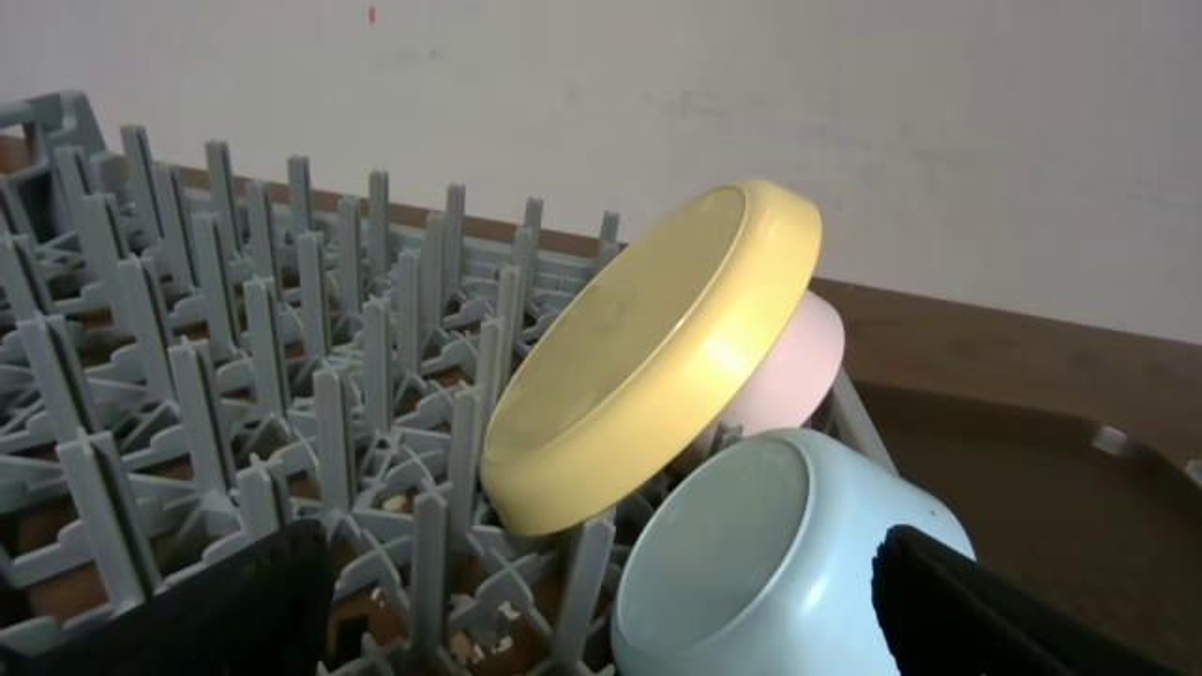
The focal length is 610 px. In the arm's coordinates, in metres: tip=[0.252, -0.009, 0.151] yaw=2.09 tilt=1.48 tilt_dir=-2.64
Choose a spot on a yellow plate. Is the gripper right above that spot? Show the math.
Yellow plate: at (648, 353)
Going straight down, the gripper lands: below the image
Gap right in the image ≈ 0.018 m
Gap up in the image ≈ 0.097 m
Image right, in the arm's axes = (cos(yaw), sin(yaw)) = (cos(2.09), sin(2.09)) = (-0.496, 0.868)
Image up, in the arm's axes = (-sin(yaw), cos(yaw)) = (-0.868, -0.496)
Move = gap right × image right + gap up × image up = 0.018 × (-0.496, 0.868) + 0.097 × (-0.868, -0.496) = (-0.093, -0.032) m
Goal = tip + move = (0.252, -0.009) + (-0.093, -0.032) = (0.159, -0.041) m
Distance to move = √((-0.093)² + (-0.032)²) = 0.098 m
Lined up (within 0.02 m)? 0.098 ≥ 0.02, so no
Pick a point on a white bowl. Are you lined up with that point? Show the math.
White bowl: at (744, 592)
Going straight down, the gripper lands: below the image
Gap right in the image ≈ 0.046 m
Gap up in the image ≈ 0.035 m
Image right, in the arm's axes = (cos(yaw), sin(yaw)) = (cos(2.09), sin(2.09)) = (-0.496, 0.868)
Image up, in the arm's axes = (-sin(yaw), cos(yaw)) = (-0.868, -0.496)
Move = gap right × image right + gap up × image up = 0.046 × (-0.496, 0.868) + 0.035 × (-0.868, -0.496) = (-0.053, 0.023) m
Goal = tip + move = (0.252, -0.009) + (-0.053, 0.023) = (0.199, 0.014) m
Distance to move = √((-0.053)² + 0.023²) = 0.058 m
Lined up (within 0.02 m)? 0.058 ≥ 0.02, so no
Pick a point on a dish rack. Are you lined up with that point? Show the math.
Dish rack: at (265, 348)
Going straight down, the gripper lands: below the image
Gap right in the image ≈ -0.144 m
Gap up in the image ≈ 0.179 m
Image right, in the arm's axes = (cos(yaw), sin(yaw)) = (cos(2.09), sin(2.09)) = (-0.496, 0.868)
Image up, in the arm's axes = (-sin(yaw), cos(yaw)) = (-0.868, -0.496)
Move = gap right × image right + gap up × image up = -0.144 × (-0.496, 0.868) + 0.179 × (-0.868, -0.496) = (-0.084, -0.214) m
Goal = tip + move = (0.252, -0.009) + (-0.084, -0.214) = (0.168, -0.223) m
Distance to move = √((-0.084)² + (-0.214)²) = 0.230 m
Lined up (within 0.02 m)? 0.230 ≥ 0.02, so no
